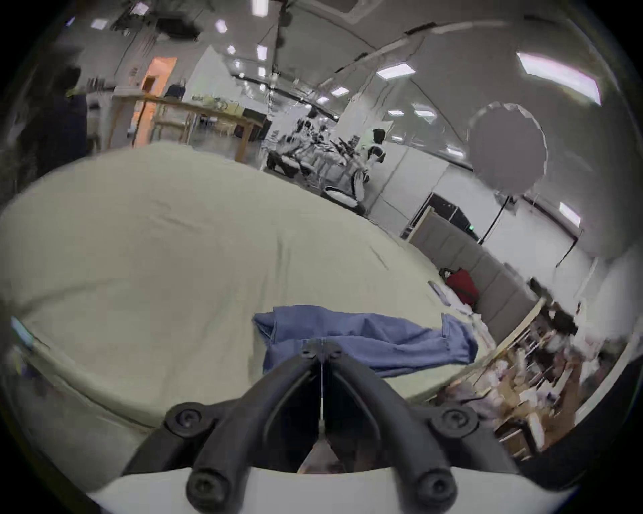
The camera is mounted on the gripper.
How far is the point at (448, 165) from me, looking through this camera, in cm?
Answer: Roughly 242.6 cm
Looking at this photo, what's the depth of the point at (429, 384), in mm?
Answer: Roughly 275 mm
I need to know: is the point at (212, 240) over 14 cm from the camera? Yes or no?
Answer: Yes
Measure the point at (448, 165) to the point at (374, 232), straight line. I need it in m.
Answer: Roughly 2.571 m
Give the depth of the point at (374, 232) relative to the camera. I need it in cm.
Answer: Roughly 111.3 cm
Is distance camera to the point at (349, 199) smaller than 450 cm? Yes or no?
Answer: Yes
